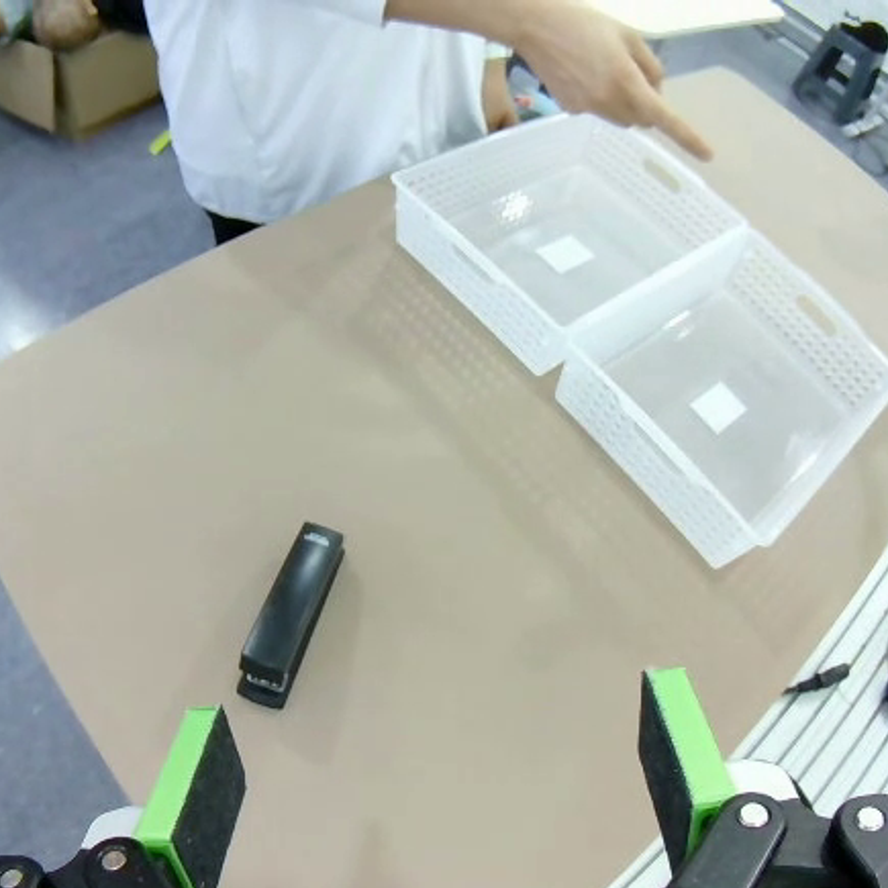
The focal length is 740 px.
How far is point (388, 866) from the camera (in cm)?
42.3
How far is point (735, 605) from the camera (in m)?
0.521
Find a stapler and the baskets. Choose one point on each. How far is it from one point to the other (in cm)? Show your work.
Stapler: pixel (292, 613), depth ≈ 44.5 cm
Baskets: pixel (727, 399), depth ≈ 61.1 cm
Gap in the image plane ≈ 40.5 cm
Depth gap = 61.1 - 44.5 = 16.6 cm
Distance = √(gap in the image plane² + depth gap²) = √(40.5² + 16.6²) = 43.8 cm
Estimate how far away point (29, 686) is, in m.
1.325
